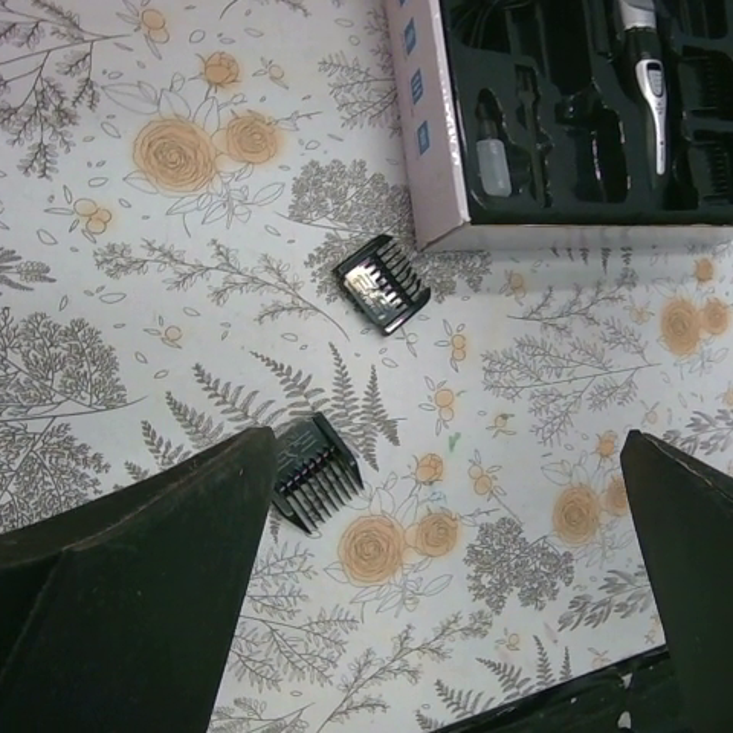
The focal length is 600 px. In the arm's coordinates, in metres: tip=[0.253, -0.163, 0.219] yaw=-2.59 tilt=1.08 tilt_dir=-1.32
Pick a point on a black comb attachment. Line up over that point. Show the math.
Black comb attachment: at (381, 281)
Going straight down, the gripper lands at: (273, 443)
Offset right in the image ≈ 0.054 m
Offset up in the image ≈ 0.094 m
Image right, in the arm's axes = (cos(yaw), sin(yaw)) = (cos(-2.59), sin(-2.59)) = (-0.852, -0.524)
Image up, in the arm's axes = (-sin(yaw), cos(yaw)) = (0.524, -0.852)
Move = offset right × image right + offset up × image up = 0.054 × (-0.852, -0.524) + 0.094 × (0.524, -0.852) = (0.003, -0.108) m
Goal = tip + move = (0.253, -0.163) + (0.003, -0.108) = (0.256, -0.271) m
Distance to move = √(0.003² + (-0.108)²) = 0.108 m
Lined up to begin with (within 0.02 m)? 0.108 ≥ 0.02, so no
